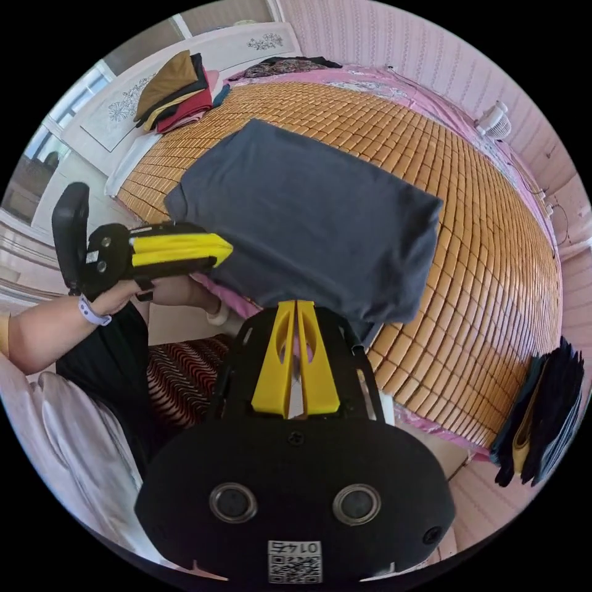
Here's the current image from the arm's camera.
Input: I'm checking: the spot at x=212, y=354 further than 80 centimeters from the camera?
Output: nope
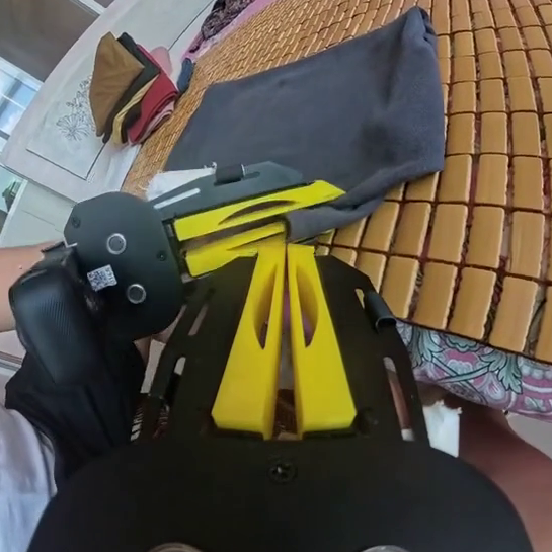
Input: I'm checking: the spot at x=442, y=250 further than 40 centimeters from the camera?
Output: nope
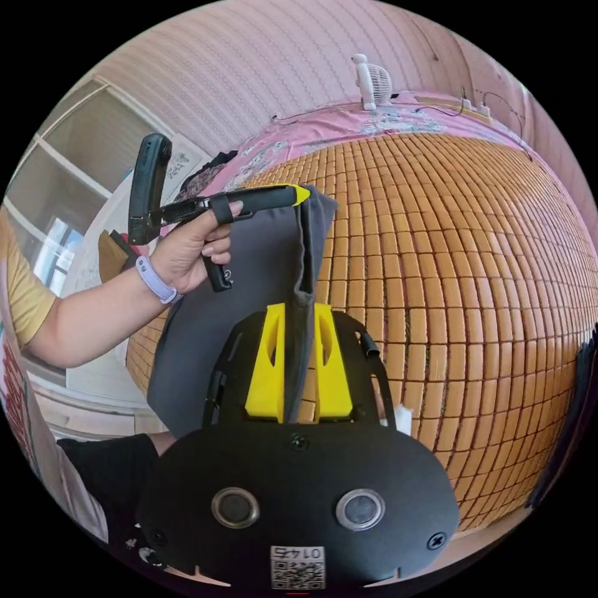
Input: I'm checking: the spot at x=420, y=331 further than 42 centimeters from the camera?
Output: nope
